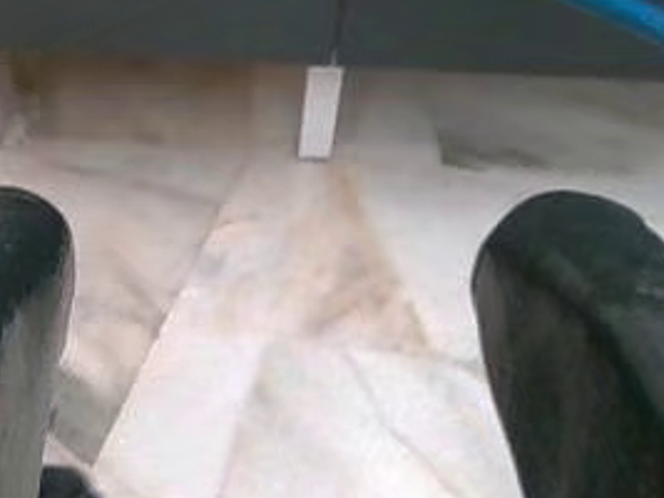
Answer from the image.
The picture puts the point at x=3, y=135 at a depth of 111.3 centimeters.
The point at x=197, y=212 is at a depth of 105.7 centimeters.
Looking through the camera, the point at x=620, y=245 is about 8.8 centimeters away.
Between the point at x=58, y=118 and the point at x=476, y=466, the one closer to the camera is the point at x=476, y=466.
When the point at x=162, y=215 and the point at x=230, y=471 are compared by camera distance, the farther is the point at x=162, y=215.
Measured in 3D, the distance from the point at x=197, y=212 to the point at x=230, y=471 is 30.3 centimeters.
